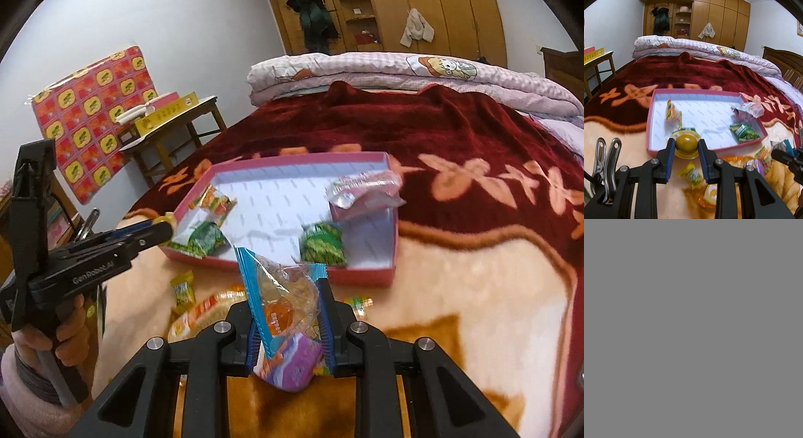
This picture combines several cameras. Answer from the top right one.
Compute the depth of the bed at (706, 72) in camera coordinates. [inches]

It's about 21.8 in away.

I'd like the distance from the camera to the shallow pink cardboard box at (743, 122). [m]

Around 0.237 m.

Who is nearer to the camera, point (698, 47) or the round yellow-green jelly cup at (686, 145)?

Pretty sure it's the round yellow-green jelly cup at (686, 145).

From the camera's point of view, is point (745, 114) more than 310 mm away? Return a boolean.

false

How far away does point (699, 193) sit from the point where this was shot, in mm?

Somewhere near 131 mm.

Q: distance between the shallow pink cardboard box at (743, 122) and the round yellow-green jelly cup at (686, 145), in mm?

184 mm or so.

